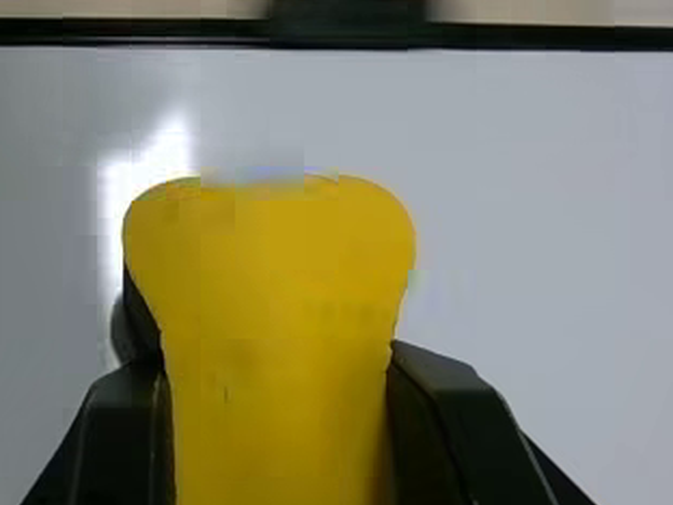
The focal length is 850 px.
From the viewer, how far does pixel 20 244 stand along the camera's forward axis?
0.101 metres

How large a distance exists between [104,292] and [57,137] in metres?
0.022

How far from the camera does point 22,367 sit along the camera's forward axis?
97 millimetres

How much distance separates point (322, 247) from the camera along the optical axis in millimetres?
101

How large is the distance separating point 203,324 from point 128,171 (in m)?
0.028

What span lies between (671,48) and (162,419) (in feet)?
0.339

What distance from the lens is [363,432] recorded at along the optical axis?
92 millimetres

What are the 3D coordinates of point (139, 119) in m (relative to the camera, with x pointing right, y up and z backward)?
(-0.026, 0.018, -0.112)

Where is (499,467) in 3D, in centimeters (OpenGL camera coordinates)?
(1.4, -1.8, -7.5)

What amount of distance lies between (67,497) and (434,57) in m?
0.086

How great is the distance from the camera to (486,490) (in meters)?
0.071

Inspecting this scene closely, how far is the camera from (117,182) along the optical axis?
10.8cm

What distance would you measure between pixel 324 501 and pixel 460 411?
17 millimetres

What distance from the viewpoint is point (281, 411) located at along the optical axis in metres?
0.090

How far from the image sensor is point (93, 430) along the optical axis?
0.078m

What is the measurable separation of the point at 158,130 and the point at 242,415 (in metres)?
0.043

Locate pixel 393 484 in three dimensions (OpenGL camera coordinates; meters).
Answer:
(0.006, -0.024, -0.090)

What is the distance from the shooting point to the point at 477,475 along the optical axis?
0.238ft
